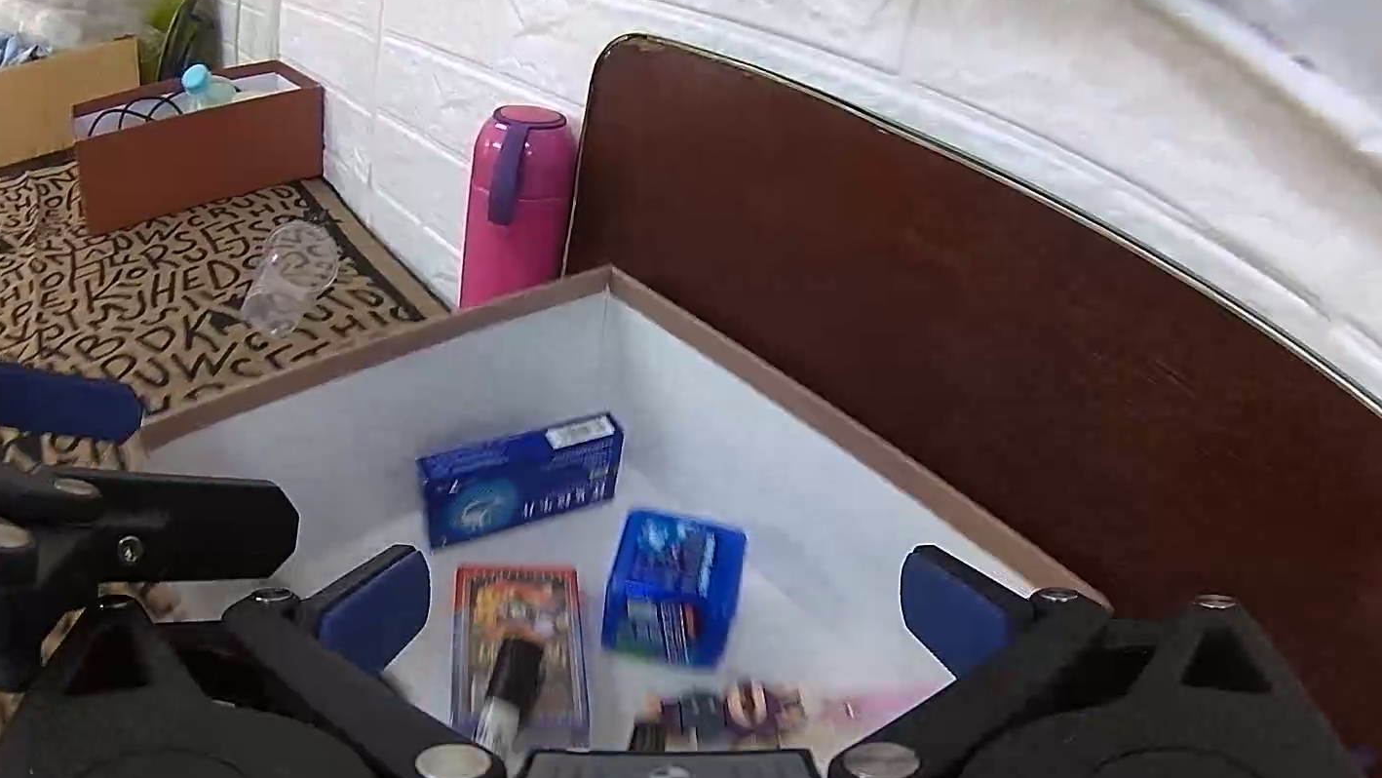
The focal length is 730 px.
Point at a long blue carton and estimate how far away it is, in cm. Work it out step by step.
Position in the image: (520, 488)
Endpoints: (423, 505), (621, 452)
Span in pixels = √((621 - 423)² + (505 - 452)²) = 205 px
Real span ≈ 10.8 cm
Depth = focal length × real span / span in pixels = 730 × 10.8 / 205 = 38.5 cm
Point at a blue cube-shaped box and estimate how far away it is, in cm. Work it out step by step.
Position in the image: (674, 586)
Endpoints: (608, 577), (737, 602)
Span in pixels = √((737 - 608)² + (602 - 577)²) = 131 px
Real span ≈ 5.6 cm
Depth = focal length × real span / span in pixels = 730 × 5.6 / 131 = 31.2 cm
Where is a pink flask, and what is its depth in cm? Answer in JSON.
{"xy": [518, 204], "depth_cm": 39.8}
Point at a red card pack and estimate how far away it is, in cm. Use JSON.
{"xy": [519, 602], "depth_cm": 32.7}
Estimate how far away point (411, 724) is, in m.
0.062
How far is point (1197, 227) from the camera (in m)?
0.213
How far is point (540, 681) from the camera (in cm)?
28.6
